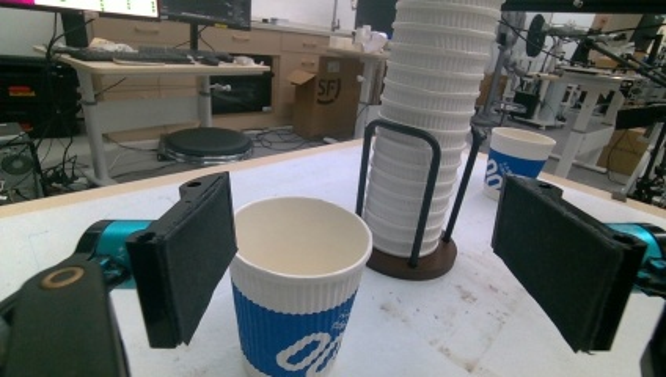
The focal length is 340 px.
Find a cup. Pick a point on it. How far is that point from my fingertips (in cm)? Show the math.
Where the fingertips would meet: at (362, 210), depth: about 11.4 cm
Cup: at (297, 266), depth: about 21.6 cm
Forward = object depth - fingertip depth = 21.6 - 11.4 = 10.2 cm
Right of the fingertips: about -3.2 cm
Down from the fingertips: about 4.2 cm
Total distance = sqrt(forward^2 + right^2 + down^2) = sqrt(10.2^2 + (-3.2)^2 + 4.2^2) = 11.5 cm
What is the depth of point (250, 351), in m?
0.184
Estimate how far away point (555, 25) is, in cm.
425.2
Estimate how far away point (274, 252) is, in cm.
20.9
